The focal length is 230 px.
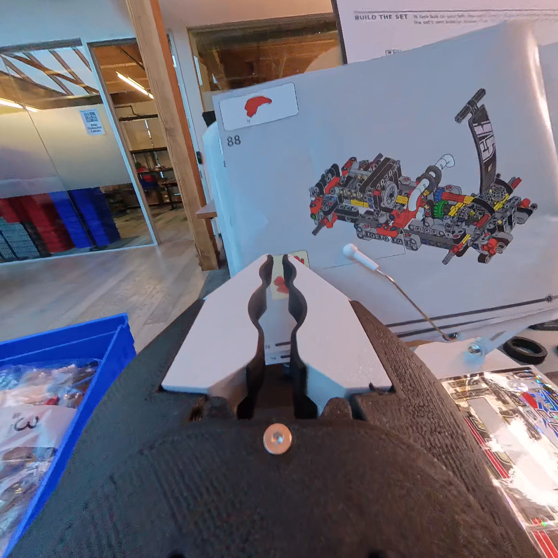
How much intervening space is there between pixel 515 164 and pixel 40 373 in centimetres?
52.8

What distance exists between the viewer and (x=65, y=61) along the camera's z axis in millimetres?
2808

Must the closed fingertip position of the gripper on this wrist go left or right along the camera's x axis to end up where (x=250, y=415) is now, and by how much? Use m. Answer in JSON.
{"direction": "left", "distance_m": 0.036}

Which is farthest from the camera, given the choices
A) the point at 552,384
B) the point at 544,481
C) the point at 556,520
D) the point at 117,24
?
the point at 117,24

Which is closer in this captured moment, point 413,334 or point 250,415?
point 413,334

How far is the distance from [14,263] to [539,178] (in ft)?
18.350

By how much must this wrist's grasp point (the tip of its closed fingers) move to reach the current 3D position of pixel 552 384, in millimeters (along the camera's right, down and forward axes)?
(330, 141, 130)

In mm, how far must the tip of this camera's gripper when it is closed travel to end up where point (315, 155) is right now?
81

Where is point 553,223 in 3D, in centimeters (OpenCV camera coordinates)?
(19.4, -3.9, 16.5)

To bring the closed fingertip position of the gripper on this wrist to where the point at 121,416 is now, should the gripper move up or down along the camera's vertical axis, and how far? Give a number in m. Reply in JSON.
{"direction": "down", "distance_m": 0.048}

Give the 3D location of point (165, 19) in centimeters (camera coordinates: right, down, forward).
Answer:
(-126.1, -287.7, 259.4)

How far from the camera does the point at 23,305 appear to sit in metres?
2.267

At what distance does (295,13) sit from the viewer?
263.8cm

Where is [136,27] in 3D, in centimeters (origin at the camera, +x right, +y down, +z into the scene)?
(-102.7, -181.4, 168.6)

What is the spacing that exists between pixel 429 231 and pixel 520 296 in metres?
0.078

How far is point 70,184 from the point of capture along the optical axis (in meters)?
3.283

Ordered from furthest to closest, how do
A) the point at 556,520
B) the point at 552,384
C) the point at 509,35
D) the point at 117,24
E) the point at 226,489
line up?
1. the point at 117,24
2. the point at 552,384
3. the point at 556,520
4. the point at 509,35
5. the point at 226,489

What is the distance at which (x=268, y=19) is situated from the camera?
2.648 m

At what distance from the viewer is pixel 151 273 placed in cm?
264.0

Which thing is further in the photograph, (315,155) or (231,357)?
(315,155)

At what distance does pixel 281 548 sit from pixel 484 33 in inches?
10.72

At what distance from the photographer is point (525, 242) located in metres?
0.166

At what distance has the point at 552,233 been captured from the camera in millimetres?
166

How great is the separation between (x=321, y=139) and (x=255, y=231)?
0.081 m

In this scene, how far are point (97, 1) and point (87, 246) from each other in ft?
10.209

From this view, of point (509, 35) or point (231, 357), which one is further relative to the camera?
point (509, 35)

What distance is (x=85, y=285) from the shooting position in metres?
2.544
